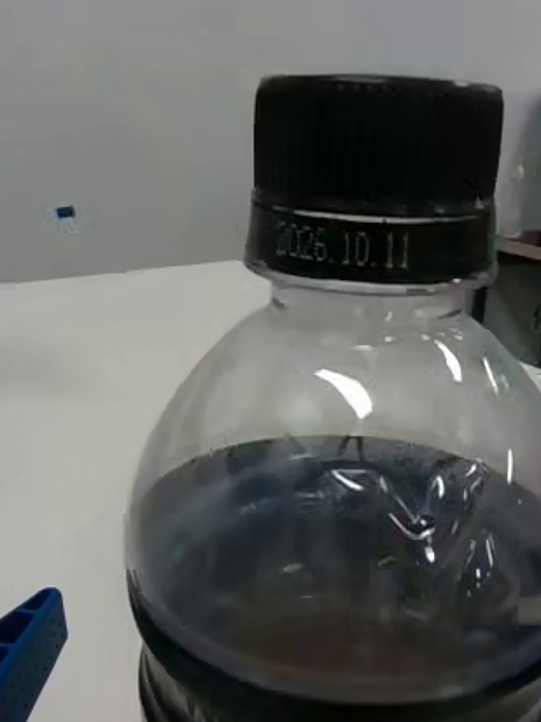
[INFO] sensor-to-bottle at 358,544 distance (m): 0.08
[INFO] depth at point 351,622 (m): 0.07
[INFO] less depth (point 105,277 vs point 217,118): point 105,277
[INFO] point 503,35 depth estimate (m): 1.67
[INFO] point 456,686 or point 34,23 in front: point 456,686
